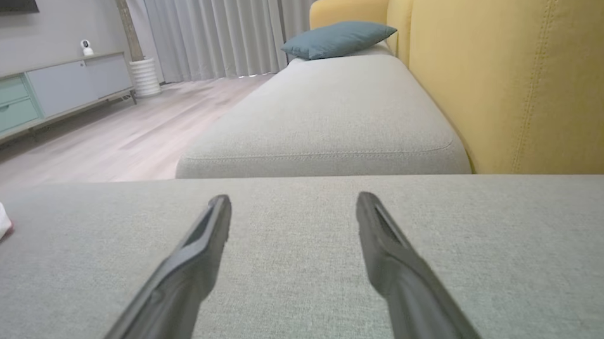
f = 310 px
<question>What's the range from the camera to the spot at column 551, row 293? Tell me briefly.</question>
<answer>The z-distance from the camera to the spot at column 551, row 293 is 0.188 m.</answer>
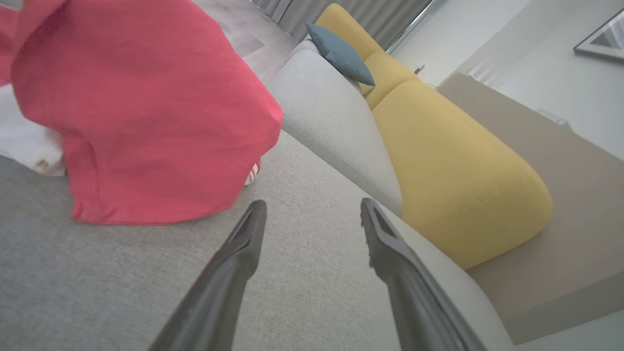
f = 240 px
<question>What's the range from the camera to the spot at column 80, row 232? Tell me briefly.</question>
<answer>The z-distance from the camera to the spot at column 80, row 232 is 0.154 m.</answer>
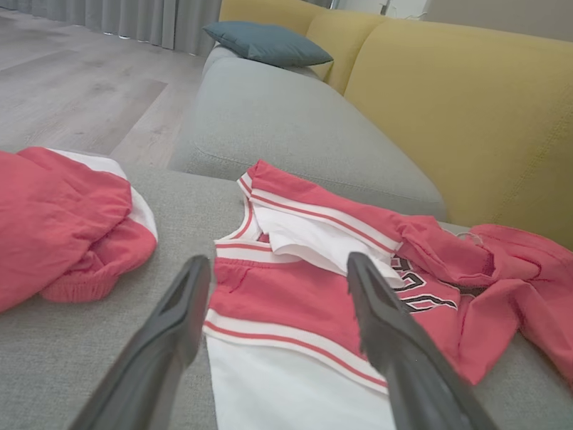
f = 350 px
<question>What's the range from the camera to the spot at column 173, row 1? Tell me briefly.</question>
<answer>The z-distance from the camera to the spot at column 173, row 1 is 3.149 m.</answer>
